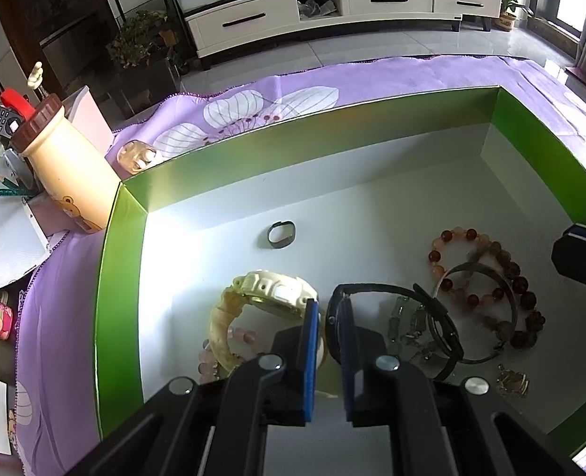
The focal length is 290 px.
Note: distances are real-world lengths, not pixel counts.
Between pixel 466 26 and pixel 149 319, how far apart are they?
2384mm

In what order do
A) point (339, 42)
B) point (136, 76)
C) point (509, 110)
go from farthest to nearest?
point (339, 42), point (136, 76), point (509, 110)

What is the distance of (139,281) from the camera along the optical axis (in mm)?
160

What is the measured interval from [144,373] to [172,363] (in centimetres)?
3.3

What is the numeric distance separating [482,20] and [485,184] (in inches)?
87.90

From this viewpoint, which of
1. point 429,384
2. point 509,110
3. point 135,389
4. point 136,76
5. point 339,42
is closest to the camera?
point 429,384

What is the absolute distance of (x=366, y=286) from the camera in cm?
15.6

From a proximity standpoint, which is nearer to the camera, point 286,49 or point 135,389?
point 135,389

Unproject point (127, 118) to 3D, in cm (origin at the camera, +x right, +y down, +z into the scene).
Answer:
(-97.7, -67.5, 138.1)

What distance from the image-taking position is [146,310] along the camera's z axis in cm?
15.9

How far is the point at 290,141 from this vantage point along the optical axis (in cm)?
16.8

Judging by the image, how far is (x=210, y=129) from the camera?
0.989 ft

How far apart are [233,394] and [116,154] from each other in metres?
0.369

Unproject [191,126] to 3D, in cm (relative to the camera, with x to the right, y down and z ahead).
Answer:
(-12.5, -13.2, 31.5)

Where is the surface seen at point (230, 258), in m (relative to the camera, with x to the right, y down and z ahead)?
(-0.044, 0.014, 0.201)

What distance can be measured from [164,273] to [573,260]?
9.30 inches

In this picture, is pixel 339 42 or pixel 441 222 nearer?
pixel 441 222

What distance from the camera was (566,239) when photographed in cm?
7.8

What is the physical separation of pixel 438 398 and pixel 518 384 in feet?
0.320

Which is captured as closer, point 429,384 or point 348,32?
point 429,384

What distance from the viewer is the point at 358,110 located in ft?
0.516

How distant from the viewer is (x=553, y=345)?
0.116m

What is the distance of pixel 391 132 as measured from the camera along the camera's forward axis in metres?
0.175
